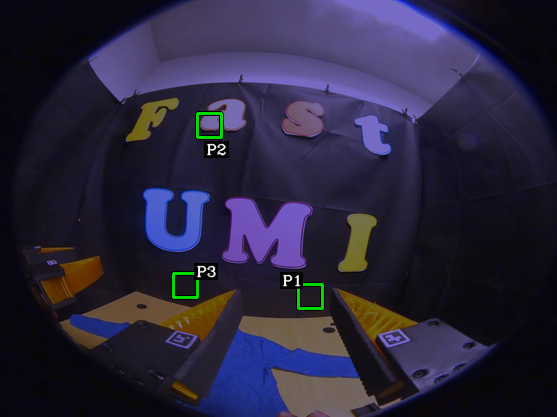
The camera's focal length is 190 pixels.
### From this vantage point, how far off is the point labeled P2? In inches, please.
31.7

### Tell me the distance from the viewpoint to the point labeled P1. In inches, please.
30.4

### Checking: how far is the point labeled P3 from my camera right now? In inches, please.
28.3

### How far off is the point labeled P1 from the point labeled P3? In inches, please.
23.3

